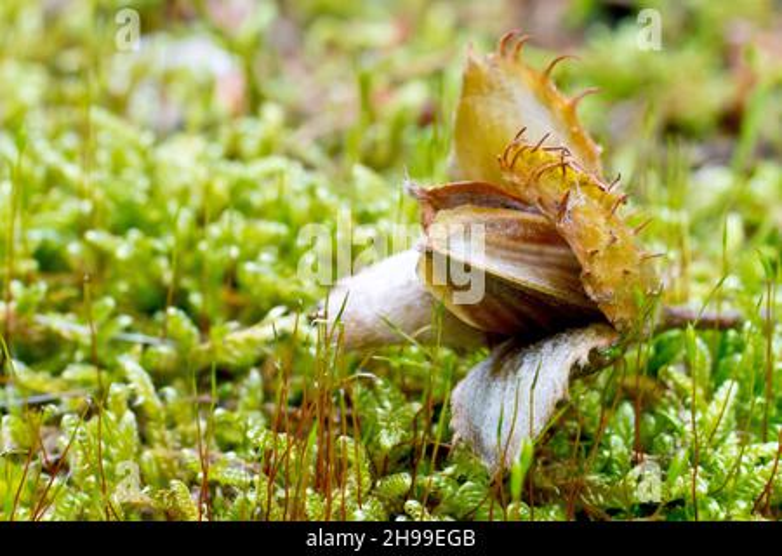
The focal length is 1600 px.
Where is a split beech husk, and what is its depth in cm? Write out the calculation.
Pixel: (520, 256)
Edge pixels: (499, 468), (523, 37)
Size in pixels = sqrt((523 - 499)^2 + (468 - 37)^2) = 432 px
Physical size ≈ 3.7 cm
Depth = focal length * physical size / size in pixels = 1600 * 3.7 / 432 = 13.7 cm
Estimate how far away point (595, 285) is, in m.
0.134
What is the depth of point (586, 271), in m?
0.133
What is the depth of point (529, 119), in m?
0.146
